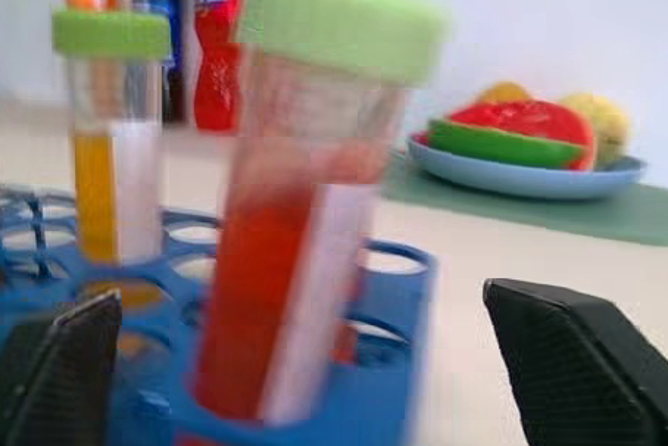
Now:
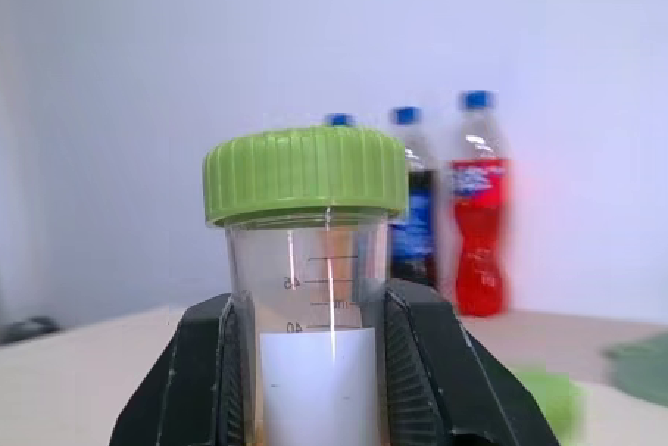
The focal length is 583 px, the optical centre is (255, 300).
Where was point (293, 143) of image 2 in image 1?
moved
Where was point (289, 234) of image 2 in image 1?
moved
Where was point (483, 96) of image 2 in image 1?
out of view
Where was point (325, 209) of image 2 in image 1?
moved
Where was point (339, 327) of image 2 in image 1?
moved
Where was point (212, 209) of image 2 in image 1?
moved
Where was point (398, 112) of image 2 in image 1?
out of view
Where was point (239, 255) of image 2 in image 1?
moved
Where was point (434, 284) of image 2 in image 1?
[176, 99]
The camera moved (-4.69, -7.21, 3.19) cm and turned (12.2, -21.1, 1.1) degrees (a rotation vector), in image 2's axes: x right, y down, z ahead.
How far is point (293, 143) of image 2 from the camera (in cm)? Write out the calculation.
In image 1: it moved, so can't triangulate
Estimated depth ≈ 8.2 cm
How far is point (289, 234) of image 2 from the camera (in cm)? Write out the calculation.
In image 1: it moved, so can't triangulate
Estimated depth ≈ 8.6 cm
